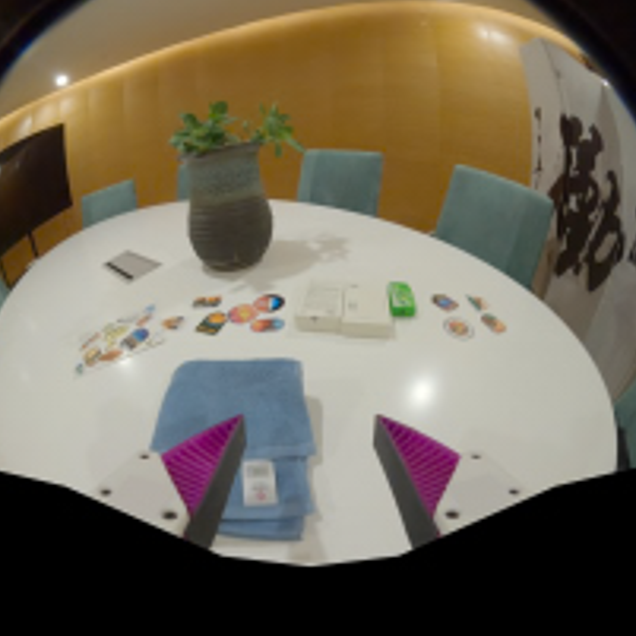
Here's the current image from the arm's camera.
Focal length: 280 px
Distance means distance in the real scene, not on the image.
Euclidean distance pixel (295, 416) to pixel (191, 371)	5.2 inches
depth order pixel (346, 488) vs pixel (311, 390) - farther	Pixel (311, 390)
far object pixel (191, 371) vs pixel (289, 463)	Pixel (191, 371)
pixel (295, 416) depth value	10.9 inches
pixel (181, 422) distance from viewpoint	9.8 inches
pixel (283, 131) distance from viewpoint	19.8 inches
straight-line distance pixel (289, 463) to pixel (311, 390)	4.6 inches
